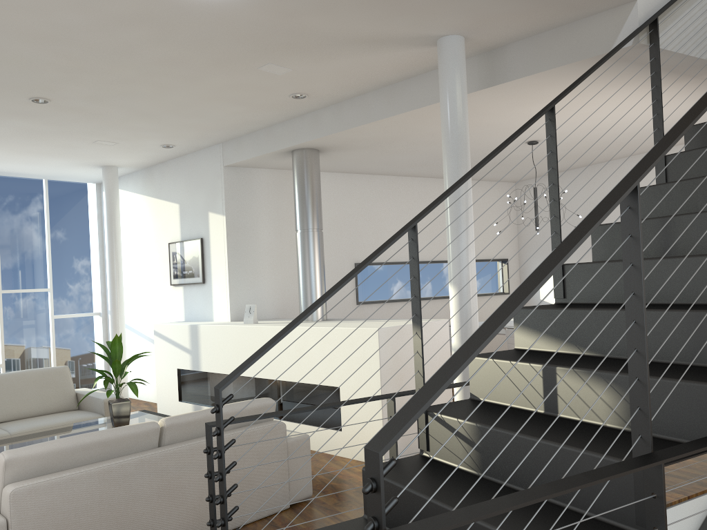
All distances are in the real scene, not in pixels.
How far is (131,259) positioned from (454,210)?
4.40 meters

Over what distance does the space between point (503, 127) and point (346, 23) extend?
71.0 inches

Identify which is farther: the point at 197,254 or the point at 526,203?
the point at 526,203

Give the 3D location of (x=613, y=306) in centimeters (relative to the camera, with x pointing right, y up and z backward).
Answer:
(94, -9, -221)

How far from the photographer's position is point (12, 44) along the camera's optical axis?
3.06 meters

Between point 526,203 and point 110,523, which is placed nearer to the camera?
point 110,523

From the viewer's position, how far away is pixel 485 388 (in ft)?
7.40

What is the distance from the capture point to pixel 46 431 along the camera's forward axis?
3861 millimetres

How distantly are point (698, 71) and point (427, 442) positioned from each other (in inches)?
105

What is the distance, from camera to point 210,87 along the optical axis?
12.7 feet

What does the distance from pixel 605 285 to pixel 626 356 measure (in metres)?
0.42

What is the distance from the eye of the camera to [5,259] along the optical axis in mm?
6301

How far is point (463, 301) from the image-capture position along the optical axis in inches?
126

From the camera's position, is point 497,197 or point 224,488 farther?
point 497,197

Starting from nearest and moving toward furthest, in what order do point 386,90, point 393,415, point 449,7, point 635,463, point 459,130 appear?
point 635,463, point 393,415, point 449,7, point 459,130, point 386,90

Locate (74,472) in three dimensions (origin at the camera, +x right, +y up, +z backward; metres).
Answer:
(-1.08, -0.74, -2.36)

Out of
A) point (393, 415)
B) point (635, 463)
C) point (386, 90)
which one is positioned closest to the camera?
point (635, 463)

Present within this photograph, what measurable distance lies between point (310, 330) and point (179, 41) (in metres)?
1.96

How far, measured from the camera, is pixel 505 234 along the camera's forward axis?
275 inches

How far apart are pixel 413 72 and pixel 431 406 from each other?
2.32 metres

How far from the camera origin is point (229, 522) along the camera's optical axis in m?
2.84

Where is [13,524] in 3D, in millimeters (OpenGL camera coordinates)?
(-1220, -873, -2197)

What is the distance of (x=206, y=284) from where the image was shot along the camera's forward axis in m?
5.56
